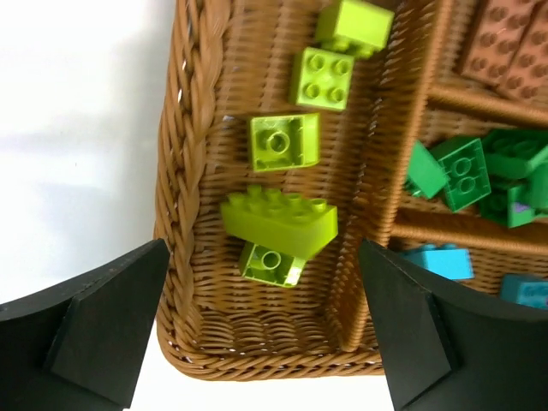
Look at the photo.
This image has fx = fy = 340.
Given point [450, 94] and point [223, 157], return the one farther from the camera.
Point [223, 157].

How far would I have to move to get from point [451, 26] to point [530, 92] in a straight line (cm)? A rough figure will do.
8 centimetres.

How far off is point [122, 244] from point [450, 94] (cm)? A rough figure will do.
22 centimetres.

From point [223, 157], how far is point [500, 186] (cm)? A rough figure will do.
21 centimetres.

I'd like the distance from the camera to point [122, 244]. I need it in cm. A rough figure will do.
23 centimetres.

Which sits in front relative to the camera, point [451, 26] or point [412, 281]?
Point [412, 281].

